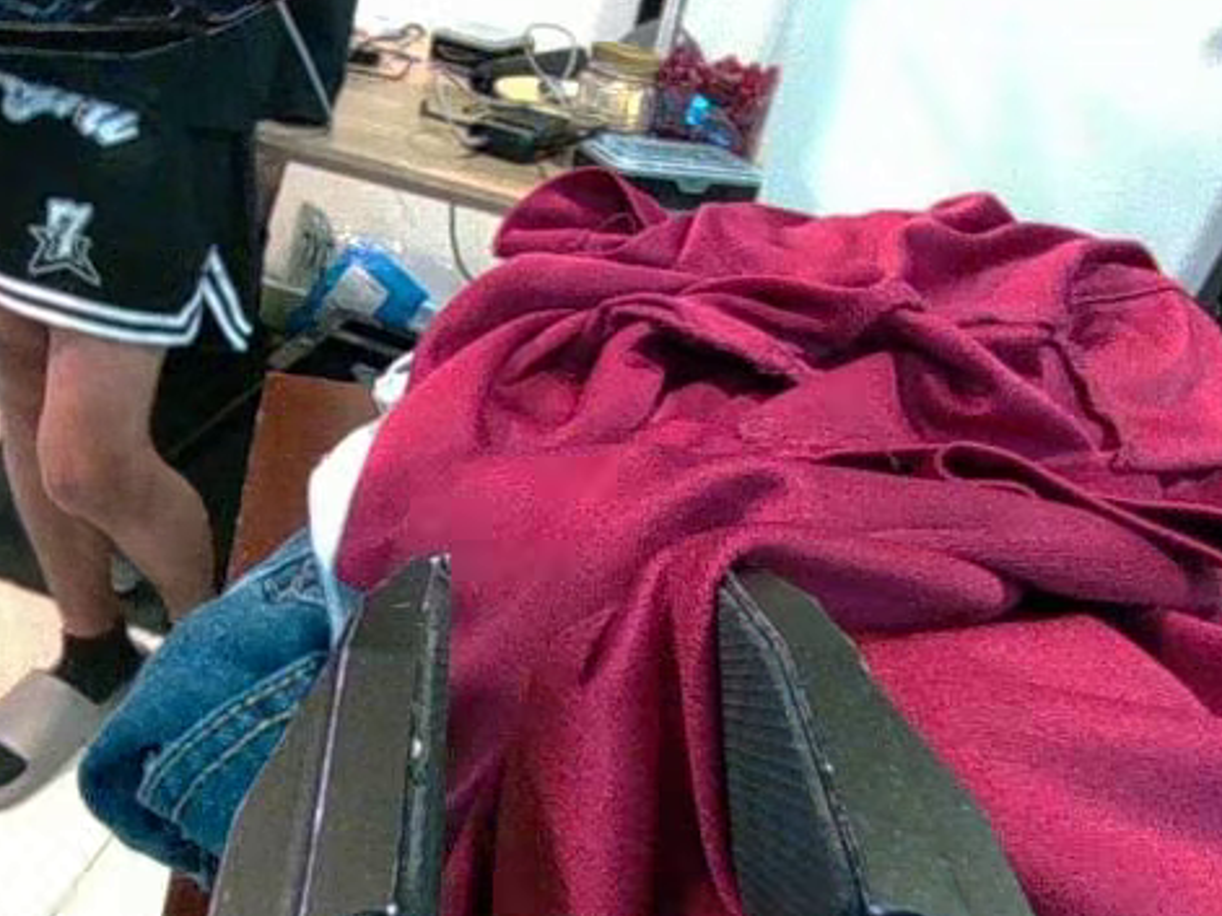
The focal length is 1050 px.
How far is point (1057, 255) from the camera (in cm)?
30.9
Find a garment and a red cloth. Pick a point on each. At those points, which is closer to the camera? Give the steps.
Garment: pixel (105, 211), depth ≈ 86.3 cm
Red cloth: pixel (956, 416), depth ≈ 21.7 cm
Depths: 21.7 < 86.3
Answer: red cloth
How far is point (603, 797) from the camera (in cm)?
9.5
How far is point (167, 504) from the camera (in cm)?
101.0
